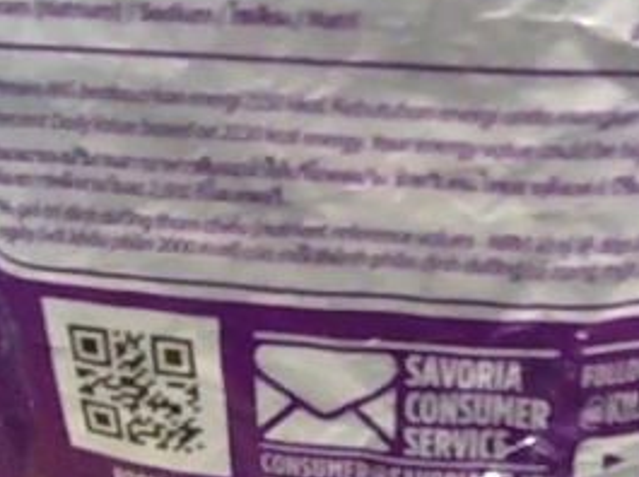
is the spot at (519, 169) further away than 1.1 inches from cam yes
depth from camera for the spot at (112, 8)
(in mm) I'd say 52 millimetres.
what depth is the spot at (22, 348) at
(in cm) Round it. 6 centimetres or so.
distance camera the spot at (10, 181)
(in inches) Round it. Maybe 2 inches.
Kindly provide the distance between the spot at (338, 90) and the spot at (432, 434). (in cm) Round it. Around 2 centimetres, point to point.
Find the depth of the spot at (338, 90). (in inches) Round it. Roughly 2 inches.
